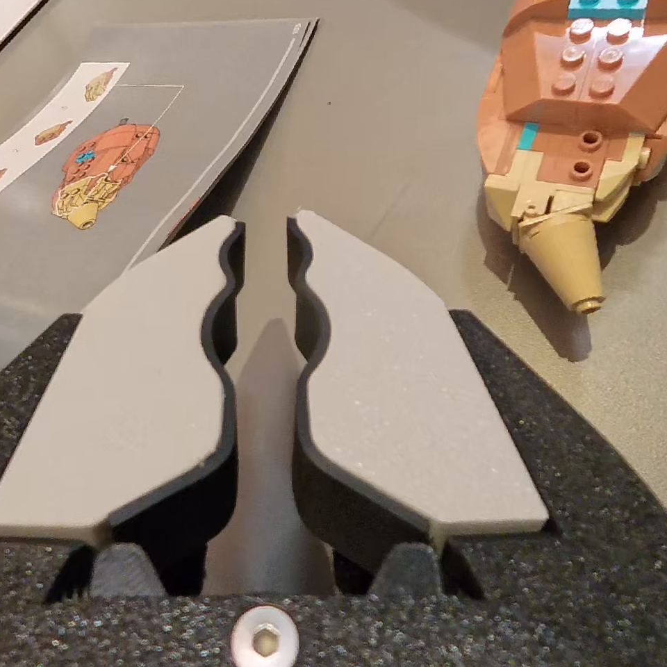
Question: What's the camera depth reading for the surface at (451, 390)? Tell me briefly.
Answer: 8.4 cm from the camera.

Question: How far away does the surface at (360, 584) sit from the point where this was shot? Tell me briefly.
Answer: About 14.5 cm from the camera.

Question: Less than 3.7 cm between the lens and the surface at (464, 509)? (Y/N)
Answer: N

Question: What's the depth of the surface at (246, 61) in this frame? Tell me briefly.
Answer: Estimated at 21.9 cm.

